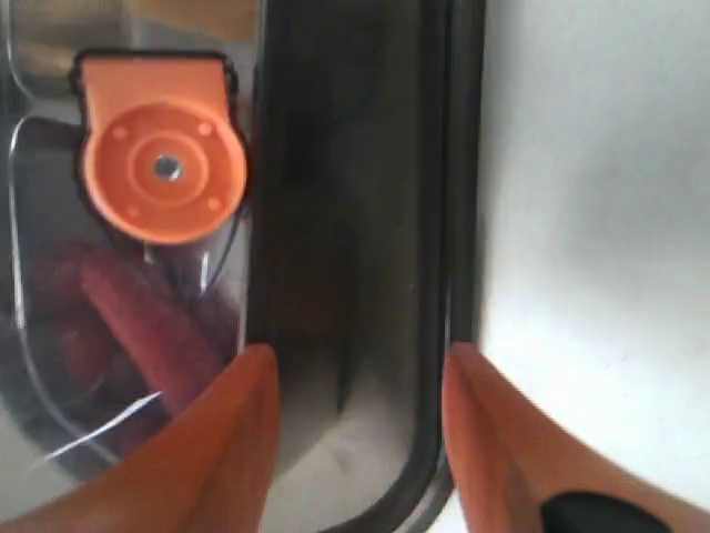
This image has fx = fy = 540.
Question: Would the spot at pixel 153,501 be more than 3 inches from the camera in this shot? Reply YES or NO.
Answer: NO.

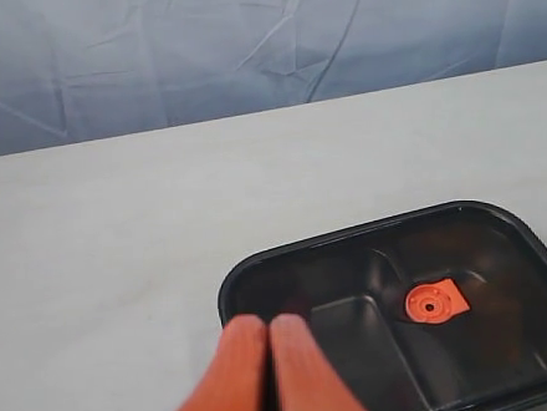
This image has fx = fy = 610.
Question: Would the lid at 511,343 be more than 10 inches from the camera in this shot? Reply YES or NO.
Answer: YES.

